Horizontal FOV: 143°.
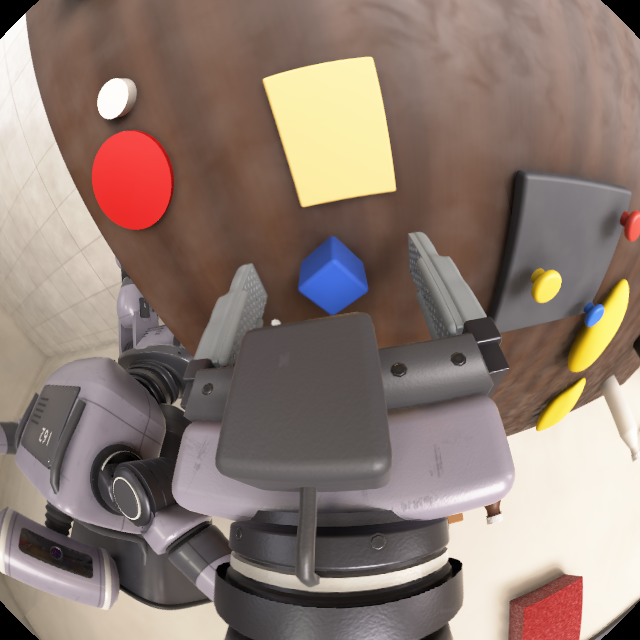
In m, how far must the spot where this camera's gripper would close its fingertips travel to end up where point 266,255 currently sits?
0.053

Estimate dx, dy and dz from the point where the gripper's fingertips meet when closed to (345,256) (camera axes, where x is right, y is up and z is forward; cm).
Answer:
(0.8, 0.6, 0.2)

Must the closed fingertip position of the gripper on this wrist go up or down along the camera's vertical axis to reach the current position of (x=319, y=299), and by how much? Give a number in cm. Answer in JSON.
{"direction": "down", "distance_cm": 2.1}

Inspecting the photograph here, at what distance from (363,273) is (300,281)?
0.137 feet

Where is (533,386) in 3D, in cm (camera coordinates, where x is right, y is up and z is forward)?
(38.2, -11.9, 33.7)

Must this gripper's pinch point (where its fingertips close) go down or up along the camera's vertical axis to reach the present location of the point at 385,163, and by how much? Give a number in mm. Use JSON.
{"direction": "up", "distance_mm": 57}

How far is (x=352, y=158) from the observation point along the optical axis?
4.91 inches

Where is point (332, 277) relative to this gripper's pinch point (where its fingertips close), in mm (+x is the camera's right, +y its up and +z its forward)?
(0, -8, -5)

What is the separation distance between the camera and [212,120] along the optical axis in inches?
4.24

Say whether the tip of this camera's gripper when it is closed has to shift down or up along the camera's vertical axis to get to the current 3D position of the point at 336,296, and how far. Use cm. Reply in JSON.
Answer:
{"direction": "down", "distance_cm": 1.9}

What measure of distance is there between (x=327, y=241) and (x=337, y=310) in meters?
0.046

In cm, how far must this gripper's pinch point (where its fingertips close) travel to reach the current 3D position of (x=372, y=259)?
4.0

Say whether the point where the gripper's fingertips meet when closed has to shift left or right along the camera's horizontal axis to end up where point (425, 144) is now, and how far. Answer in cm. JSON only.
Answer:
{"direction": "right", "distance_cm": 5.5}

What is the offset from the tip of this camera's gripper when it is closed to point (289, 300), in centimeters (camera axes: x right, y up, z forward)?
(-3.2, -1.8, 5.3)

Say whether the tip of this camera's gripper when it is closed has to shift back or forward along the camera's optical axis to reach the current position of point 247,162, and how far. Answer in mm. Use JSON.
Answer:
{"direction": "back", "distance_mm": 25}

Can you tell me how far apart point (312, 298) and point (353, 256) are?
4.1 centimetres

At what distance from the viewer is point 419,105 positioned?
3.96 inches

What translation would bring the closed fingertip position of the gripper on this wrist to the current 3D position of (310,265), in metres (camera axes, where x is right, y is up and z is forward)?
(-0.014, 0.001, 0.007)

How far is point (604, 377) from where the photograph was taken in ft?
1.199

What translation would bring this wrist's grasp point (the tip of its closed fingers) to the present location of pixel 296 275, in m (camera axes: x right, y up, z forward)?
(-0.025, 0.000, 0.035)
